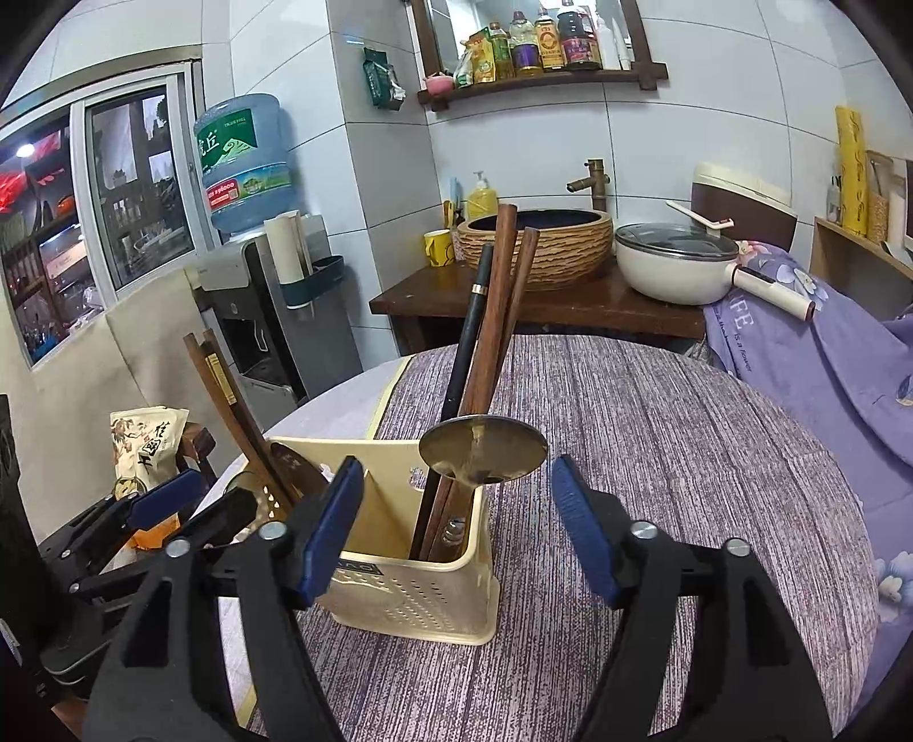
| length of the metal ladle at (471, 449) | 4.2 centimeters |
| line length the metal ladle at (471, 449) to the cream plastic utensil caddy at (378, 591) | 9.9 centimeters |
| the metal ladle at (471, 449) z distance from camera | 11.5 centimeters |
